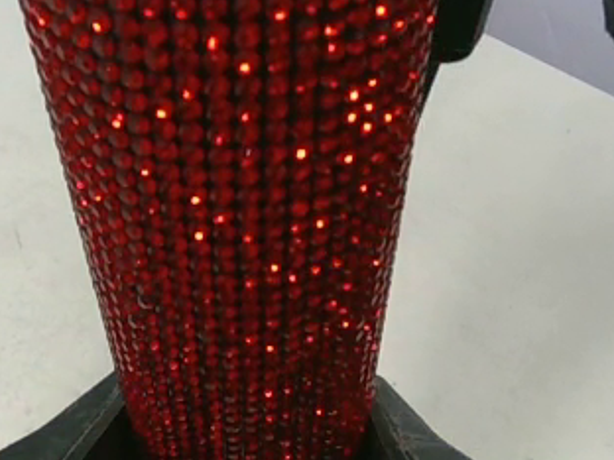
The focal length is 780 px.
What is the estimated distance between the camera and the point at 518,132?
586 mm

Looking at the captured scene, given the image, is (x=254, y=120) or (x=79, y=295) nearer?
(x=254, y=120)

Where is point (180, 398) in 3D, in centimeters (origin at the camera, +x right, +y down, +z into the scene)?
(-1.6, 2.1, 9.6)

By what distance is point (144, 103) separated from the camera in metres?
0.07

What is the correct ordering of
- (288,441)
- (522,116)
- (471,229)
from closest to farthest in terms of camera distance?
1. (288,441)
2. (471,229)
3. (522,116)

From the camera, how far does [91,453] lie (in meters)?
0.10

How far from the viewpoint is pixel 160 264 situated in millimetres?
80

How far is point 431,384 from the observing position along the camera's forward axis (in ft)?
1.31

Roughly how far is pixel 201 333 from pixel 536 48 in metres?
0.69

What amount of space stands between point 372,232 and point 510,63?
612 millimetres

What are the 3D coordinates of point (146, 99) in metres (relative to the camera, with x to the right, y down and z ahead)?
(-0.014, -0.011, 0.067)

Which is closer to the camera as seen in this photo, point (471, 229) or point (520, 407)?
point (520, 407)

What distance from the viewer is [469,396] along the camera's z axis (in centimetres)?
39.7

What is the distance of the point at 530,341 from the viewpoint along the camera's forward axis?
434mm

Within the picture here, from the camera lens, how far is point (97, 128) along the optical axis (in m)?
0.07

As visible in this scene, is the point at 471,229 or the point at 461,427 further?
the point at 471,229

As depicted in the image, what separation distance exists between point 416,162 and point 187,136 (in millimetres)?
477

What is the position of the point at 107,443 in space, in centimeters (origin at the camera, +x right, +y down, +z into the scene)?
(-2.9, 3.1, 10.8)

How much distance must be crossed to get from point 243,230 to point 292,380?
2.5cm

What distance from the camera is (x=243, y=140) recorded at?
0.07 meters

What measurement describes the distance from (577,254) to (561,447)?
0.15m

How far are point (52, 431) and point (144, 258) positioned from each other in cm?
4.0

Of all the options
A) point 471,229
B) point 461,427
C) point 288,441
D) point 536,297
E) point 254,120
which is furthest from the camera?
point 471,229
